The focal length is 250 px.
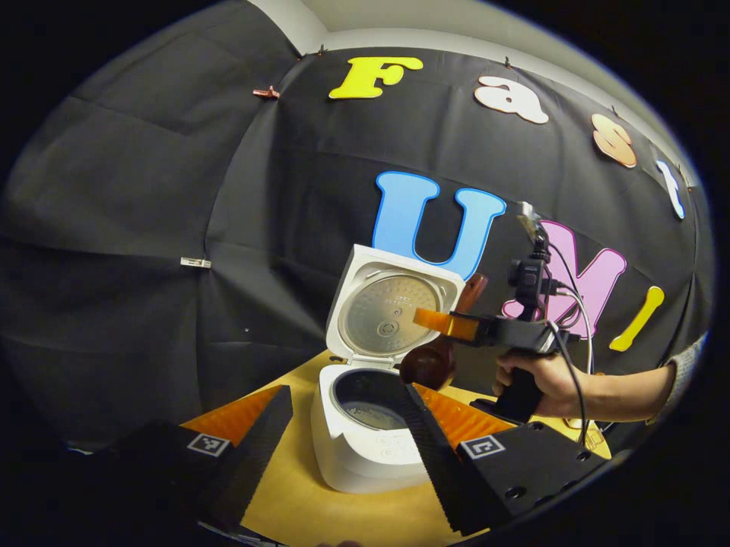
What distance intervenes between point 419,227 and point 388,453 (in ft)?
1.812

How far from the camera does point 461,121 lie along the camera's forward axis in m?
0.516

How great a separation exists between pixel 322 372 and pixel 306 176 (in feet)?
1.971

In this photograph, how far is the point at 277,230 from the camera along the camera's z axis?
2.330ft

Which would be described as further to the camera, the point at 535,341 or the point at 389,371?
the point at 389,371

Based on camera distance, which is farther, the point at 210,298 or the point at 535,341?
the point at 210,298

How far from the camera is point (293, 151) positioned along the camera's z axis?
0.654 meters

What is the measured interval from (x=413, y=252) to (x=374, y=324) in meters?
0.261

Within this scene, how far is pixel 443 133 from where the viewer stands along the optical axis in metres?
0.538

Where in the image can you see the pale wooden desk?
[334, 516]

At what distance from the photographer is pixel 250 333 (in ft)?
2.473

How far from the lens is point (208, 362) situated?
2.103 feet

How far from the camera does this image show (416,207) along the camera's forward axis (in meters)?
0.593

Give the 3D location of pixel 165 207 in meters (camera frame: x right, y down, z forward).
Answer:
(-0.497, -0.197, 0.437)

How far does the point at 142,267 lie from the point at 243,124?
0.569m

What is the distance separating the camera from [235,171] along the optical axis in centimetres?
60.5

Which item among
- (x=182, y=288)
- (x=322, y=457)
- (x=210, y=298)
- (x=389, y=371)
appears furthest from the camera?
(x=210, y=298)

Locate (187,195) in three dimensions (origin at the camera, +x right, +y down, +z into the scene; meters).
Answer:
(-0.467, -0.242, 0.490)
